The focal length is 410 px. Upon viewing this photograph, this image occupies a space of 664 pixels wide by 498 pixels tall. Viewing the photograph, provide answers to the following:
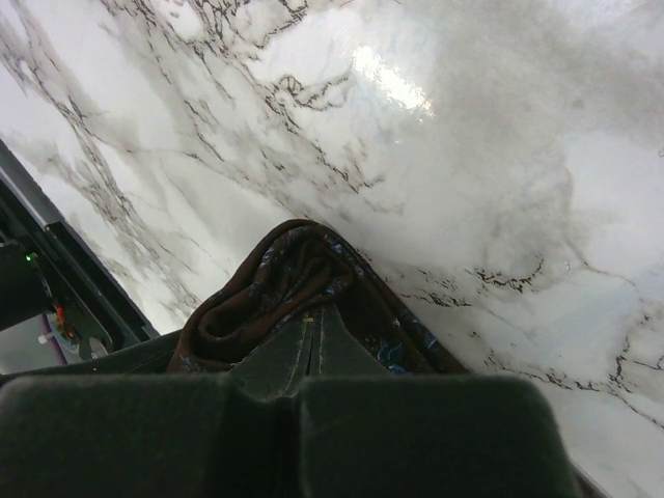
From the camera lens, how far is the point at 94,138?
223 mm

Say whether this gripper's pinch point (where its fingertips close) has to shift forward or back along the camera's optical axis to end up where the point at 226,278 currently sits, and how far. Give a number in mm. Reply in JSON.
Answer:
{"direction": "forward", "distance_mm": 50}

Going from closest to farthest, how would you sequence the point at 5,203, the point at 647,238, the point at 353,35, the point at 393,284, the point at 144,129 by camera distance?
1. the point at 647,238
2. the point at 353,35
3. the point at 393,284
4. the point at 144,129
5. the point at 5,203

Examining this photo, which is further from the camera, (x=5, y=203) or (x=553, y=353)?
(x=5, y=203)

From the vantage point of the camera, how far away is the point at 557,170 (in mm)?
98

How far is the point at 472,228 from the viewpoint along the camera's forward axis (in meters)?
0.116

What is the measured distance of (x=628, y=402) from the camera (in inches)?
4.29

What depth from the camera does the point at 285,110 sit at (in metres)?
0.139

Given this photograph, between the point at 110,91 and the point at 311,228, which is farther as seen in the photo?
the point at 110,91

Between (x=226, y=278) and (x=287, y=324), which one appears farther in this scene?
(x=226, y=278)

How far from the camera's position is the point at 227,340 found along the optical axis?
10.8cm

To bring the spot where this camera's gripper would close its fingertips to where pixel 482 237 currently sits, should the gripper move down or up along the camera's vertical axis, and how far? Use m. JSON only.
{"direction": "up", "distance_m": 0.024}

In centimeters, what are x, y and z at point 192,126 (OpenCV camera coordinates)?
(-6.0, -5.3, 17.1)

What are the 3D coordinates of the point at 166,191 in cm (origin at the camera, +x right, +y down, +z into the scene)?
(-8.3, -3.0, 20.1)

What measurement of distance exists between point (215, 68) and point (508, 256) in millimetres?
122

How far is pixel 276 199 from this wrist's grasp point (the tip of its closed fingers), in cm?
4.4

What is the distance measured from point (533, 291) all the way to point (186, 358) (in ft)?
0.309

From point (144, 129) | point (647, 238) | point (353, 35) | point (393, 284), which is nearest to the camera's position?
point (647, 238)

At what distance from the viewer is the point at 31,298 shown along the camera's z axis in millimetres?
323

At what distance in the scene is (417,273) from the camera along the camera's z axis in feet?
0.436

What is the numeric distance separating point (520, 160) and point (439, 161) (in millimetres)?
21

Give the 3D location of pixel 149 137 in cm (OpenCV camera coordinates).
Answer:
(-8.7, -5.4, 19.1)

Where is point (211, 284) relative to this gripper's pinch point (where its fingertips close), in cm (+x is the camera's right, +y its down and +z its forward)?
(-5.7, -0.2, 6.0)

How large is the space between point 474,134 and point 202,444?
0.325ft

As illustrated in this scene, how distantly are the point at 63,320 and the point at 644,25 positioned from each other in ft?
1.385

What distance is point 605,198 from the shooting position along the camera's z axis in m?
0.095
